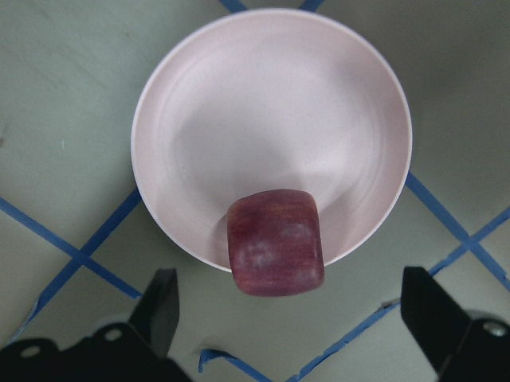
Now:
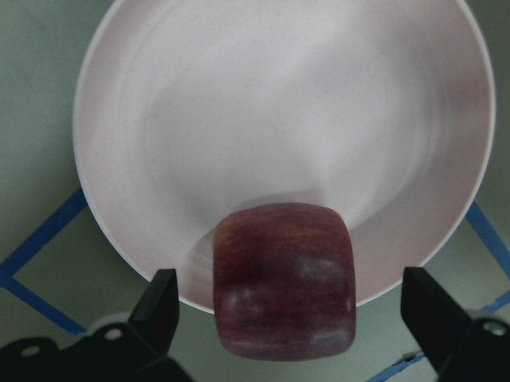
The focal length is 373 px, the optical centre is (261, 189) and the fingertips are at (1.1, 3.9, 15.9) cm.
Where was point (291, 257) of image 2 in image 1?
[276, 223]
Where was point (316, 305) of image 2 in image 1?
[293, 253]
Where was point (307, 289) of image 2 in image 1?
[287, 242]
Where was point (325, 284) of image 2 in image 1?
[298, 239]
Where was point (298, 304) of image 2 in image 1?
[282, 253]
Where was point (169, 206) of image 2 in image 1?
[195, 199]
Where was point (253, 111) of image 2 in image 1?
[247, 129]
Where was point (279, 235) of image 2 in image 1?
[267, 210]
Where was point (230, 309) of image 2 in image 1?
[240, 260]
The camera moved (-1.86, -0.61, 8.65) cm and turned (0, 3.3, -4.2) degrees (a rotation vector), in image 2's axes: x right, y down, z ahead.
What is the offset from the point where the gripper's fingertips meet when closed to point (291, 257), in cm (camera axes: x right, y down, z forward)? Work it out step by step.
In image 1: (276, 223)
Lens distortion: small
With the camera's turn undone = (276, 223) rotated by (0, -3.3, 4.2) degrees = (252, 223)
Parallax in x = 252 - 291 = -39 px
Pixels from centre = 252 - 261 = -9 px
Depth = (focal length * move right - pixels from centre * move ahead) / parallax = (373 * (-1.86) - (-9) * 8.65) / (-39) = (-693.78 - (-77.85)) / (-39) = -615.93 / (-39) = 15.8 cm
Right of the camera = (x - centre x) * depth / focal length = (291 - 261) * 15.8 / 373 = 1.3 cm
Down from the camera = (y - centre y) * depth / focal length = (257 - 189) * 15.8 / 373 = 2.9 cm
Offset = (right, down, depth) - fingertips = (1.3, 2.9, 15.8) - (1.1, 3.9, 15.9) = (0.2, -1.0, -0.1) cm
If I closed now, would that point be between the fingertips? yes
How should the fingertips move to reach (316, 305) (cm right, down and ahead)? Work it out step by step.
In image 1: (293, 253)
Lens distortion: small
With the camera's turn undone = (293, 253) rotated by (0, -3.3, 4.2) degrees = (267, 254)
Parallax in y = 254 - 305 = -51 px
Pixels from centre = 254 - 189 = 65 px
Depth = (focal length * move down - pixels from centre * move ahead) / parallax = (373 * (-0.61) - 65 * 8.65) / (-51) = (-227.53 - 562.25) / (-51) = -789.78 / (-51) = 15.5 cm
Right of the camera = (x - centre x) * depth / focal length = (316 - 261) * 15.5 / 373 = 2.3 cm
Down from the camera = (y - centre y) * depth / focal length = (305 - 189) * 15.5 / 373 = 4.8 cm
Offset = (right, down, depth) - fingertips = (2.3, 4.8, 15.5) - (1.1, 3.9, 15.9) = (1.2, 0.9, -0.4) cm
If I closed now, would that point be between the fingertips? yes
